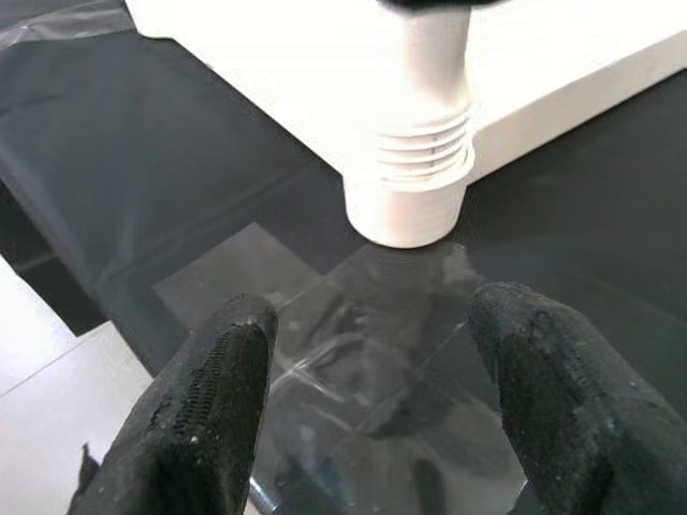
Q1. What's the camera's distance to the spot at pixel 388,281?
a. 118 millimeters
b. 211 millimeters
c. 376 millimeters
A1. b.

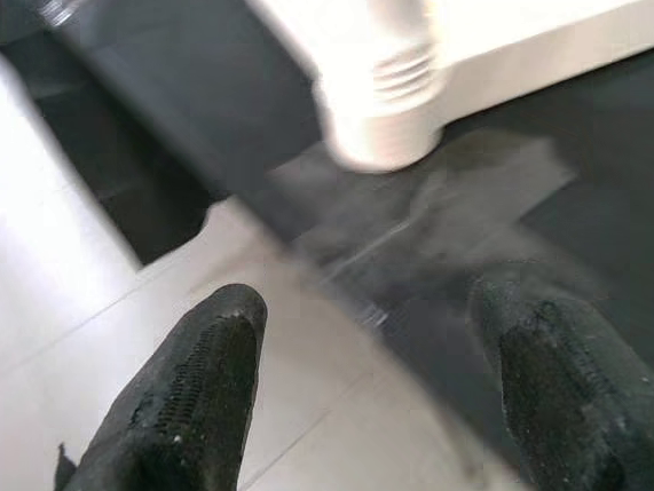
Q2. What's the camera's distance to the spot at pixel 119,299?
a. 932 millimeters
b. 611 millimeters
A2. a.

